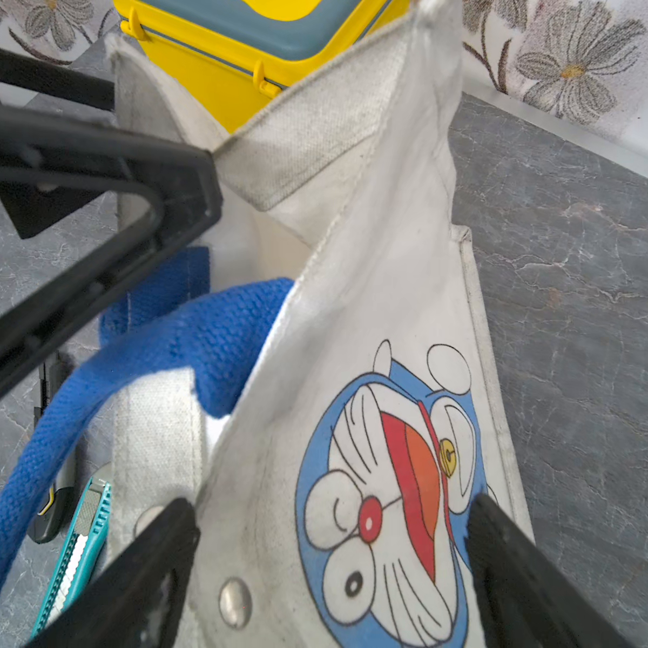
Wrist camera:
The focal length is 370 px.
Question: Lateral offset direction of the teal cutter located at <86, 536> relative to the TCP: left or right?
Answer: left

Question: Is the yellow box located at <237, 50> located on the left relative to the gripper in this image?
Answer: Yes

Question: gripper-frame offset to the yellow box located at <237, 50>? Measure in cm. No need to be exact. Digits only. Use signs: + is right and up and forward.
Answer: [-6, 13, 24]

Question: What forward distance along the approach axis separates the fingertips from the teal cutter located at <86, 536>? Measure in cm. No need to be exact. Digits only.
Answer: 12

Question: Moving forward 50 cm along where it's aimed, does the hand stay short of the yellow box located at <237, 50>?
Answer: No

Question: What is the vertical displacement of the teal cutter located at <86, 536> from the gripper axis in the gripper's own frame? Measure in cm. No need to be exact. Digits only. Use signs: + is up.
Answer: -19

